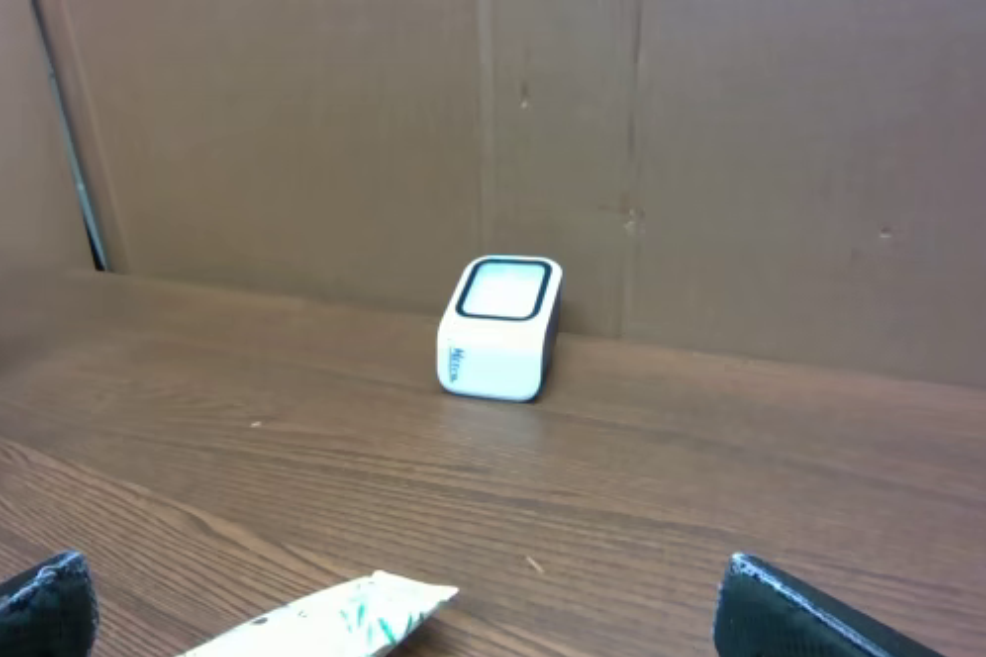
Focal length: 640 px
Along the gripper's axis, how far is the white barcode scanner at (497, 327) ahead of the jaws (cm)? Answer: 41.4 centimetres
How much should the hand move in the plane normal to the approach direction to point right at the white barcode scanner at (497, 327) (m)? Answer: Right 0.075 metres, down 0.127 metres
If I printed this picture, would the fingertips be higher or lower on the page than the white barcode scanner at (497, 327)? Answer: Lower
